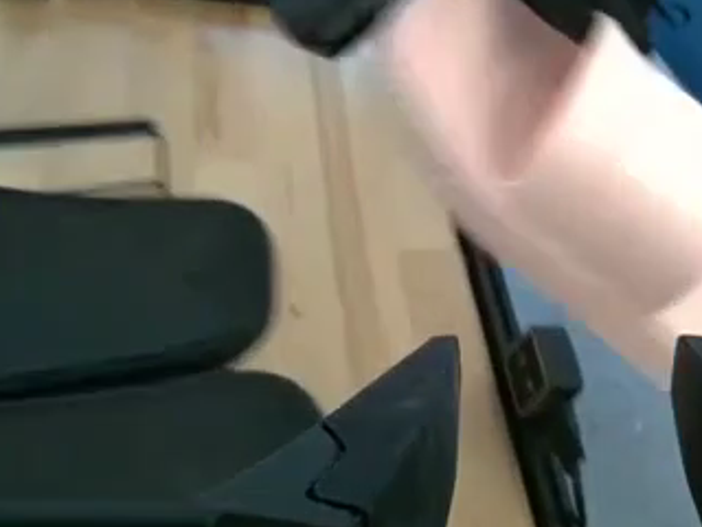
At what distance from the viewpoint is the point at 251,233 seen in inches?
11.52

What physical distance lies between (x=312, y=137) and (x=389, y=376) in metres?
0.52

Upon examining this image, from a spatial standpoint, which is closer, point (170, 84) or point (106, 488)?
point (106, 488)

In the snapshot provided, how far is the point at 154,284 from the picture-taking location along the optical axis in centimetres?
27.1

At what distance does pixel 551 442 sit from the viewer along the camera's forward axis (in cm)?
42.7

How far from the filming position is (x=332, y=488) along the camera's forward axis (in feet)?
0.21

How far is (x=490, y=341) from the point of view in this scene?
0.49 meters

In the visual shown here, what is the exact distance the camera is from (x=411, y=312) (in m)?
0.50

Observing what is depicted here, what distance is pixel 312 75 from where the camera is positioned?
64.4 centimetres

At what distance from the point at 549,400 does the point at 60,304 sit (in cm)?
27.8

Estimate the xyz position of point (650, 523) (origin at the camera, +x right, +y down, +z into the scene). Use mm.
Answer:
(573, 502, 1287)

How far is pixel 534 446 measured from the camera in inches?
17.20

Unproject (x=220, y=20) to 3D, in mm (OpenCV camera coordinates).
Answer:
(-114, -220, 671)

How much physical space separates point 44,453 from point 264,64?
1.567ft

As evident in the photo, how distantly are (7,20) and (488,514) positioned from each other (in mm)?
534

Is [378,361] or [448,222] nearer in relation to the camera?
[378,361]

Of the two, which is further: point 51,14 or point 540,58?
point 51,14

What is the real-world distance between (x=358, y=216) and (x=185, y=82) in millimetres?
190

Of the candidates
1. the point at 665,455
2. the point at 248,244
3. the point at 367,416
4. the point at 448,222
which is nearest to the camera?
the point at 367,416

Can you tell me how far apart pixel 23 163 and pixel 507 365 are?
35.8 centimetres

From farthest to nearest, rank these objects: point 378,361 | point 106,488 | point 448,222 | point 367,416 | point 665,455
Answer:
point 665,455 > point 448,222 > point 378,361 > point 106,488 > point 367,416

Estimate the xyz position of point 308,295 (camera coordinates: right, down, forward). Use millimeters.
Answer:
(-26, 21, 495)

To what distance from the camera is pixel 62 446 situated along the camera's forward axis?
229mm
